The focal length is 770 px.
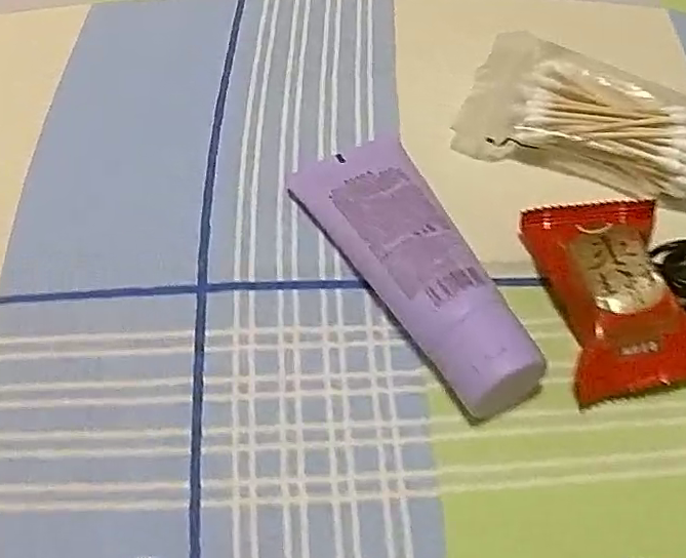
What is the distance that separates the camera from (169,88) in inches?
12.40

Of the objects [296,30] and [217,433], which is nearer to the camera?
[217,433]

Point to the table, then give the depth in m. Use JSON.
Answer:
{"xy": [109, 370], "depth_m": 0.240}

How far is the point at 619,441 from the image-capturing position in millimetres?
229

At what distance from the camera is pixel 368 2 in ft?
1.162

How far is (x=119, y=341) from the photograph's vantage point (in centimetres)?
24.6

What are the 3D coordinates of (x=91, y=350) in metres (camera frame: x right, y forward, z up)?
(-0.083, 0.244, -0.022)

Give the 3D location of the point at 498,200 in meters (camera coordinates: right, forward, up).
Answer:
(0.058, 0.285, 0.030)

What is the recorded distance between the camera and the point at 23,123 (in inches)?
11.97

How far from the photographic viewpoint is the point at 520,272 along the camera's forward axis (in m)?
0.266

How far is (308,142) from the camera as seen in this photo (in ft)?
0.980

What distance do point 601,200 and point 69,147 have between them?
0.212m

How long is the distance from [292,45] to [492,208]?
12.2 cm

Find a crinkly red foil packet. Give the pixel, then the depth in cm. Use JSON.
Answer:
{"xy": [616, 301], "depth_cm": 23.5}

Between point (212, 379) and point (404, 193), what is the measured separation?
0.295ft

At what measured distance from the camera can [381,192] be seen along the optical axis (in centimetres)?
26.4

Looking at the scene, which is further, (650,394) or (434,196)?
(434,196)

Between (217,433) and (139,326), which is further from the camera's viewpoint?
(139,326)

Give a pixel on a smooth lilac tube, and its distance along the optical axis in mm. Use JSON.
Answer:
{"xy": [413, 273], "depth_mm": 239}

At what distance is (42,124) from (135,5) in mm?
86
